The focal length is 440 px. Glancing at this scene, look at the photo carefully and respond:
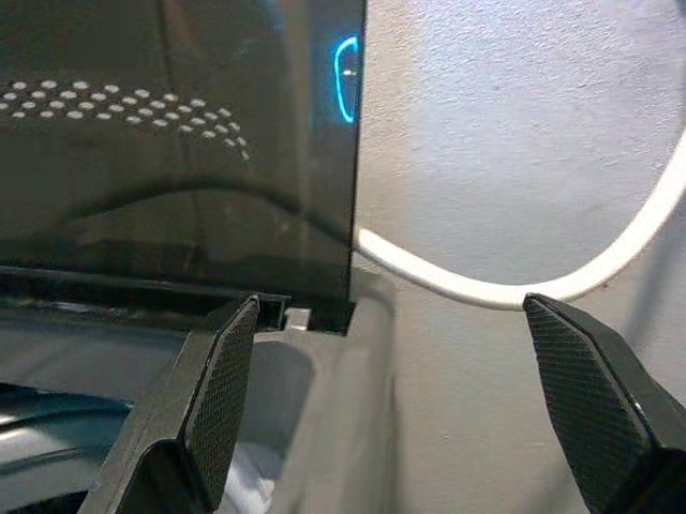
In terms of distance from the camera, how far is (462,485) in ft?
1.697

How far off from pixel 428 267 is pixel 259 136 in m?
0.139

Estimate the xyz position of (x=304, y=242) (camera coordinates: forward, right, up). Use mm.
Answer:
(293, -26, 6)

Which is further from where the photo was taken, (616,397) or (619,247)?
(619,247)

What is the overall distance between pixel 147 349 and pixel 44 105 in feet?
0.617

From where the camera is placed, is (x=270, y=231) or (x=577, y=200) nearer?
(x=270, y=231)

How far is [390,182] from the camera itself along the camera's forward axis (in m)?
0.433

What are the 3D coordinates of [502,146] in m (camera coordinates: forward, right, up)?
(0.409, 0.150, 0.101)

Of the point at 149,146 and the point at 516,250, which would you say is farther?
the point at 516,250

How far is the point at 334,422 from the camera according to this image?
7.78 inches

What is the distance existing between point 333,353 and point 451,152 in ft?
0.829

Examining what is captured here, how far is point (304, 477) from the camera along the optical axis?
0.550 feet

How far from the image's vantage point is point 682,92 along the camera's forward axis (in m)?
0.377

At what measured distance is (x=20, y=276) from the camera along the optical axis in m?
0.328

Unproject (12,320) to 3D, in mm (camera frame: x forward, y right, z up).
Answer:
(317, -245, -51)

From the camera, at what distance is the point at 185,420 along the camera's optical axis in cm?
6.8

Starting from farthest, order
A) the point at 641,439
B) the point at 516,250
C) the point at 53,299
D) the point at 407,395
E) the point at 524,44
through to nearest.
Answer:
the point at 407,395 > the point at 516,250 > the point at 524,44 > the point at 53,299 > the point at 641,439

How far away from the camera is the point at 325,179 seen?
0.277 meters

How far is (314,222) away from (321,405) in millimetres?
122

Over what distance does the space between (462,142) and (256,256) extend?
0.233 m

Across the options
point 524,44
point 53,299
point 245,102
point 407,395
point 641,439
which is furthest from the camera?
point 407,395

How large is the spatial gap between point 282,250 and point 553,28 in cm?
31.1

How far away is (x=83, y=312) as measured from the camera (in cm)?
31.5
